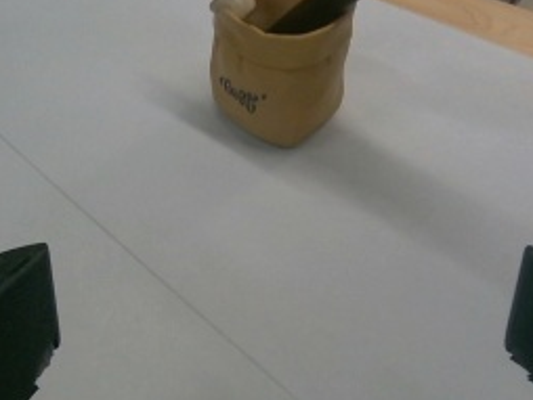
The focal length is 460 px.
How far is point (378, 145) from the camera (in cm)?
28.4
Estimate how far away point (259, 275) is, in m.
0.237
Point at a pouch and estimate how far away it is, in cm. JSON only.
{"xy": [278, 72], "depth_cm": 24.1}
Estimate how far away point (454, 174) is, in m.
0.268
